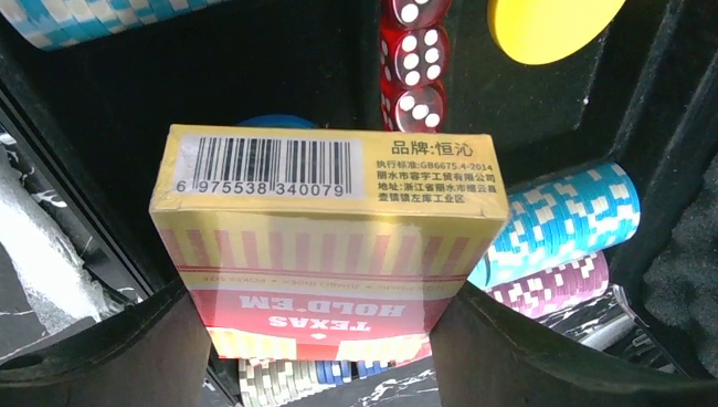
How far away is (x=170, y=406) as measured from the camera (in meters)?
0.096

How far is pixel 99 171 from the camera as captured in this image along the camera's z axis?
114 millimetres

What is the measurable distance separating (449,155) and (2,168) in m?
0.131

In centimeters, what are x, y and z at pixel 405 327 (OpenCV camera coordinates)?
(1.2, 3.4, 13.0)

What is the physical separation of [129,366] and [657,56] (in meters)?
0.184

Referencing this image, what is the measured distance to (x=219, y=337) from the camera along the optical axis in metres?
0.134

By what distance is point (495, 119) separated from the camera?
0.190 meters

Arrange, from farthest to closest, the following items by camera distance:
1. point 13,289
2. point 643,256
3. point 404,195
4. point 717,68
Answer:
1. point 643,256
2. point 13,289
3. point 717,68
4. point 404,195

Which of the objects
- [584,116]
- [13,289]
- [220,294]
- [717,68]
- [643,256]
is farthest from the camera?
[643,256]

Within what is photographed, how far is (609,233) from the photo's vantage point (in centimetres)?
20.0

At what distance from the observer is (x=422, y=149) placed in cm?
9.3

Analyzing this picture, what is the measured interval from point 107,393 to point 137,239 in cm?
7.0

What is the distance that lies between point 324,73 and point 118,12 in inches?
2.89

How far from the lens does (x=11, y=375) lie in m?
0.058

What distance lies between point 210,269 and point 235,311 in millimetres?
23

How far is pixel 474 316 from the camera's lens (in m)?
0.099

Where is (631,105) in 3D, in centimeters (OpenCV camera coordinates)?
(10.0, -3.6, 18.3)

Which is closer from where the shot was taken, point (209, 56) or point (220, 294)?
point (220, 294)

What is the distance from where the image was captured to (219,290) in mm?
108

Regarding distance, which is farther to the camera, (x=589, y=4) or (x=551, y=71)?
(x=551, y=71)

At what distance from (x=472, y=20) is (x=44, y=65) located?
12.2cm

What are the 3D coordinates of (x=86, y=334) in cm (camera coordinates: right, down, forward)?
(-4.9, 2.4, 8.3)

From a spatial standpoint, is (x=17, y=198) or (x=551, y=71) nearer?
(x=17, y=198)
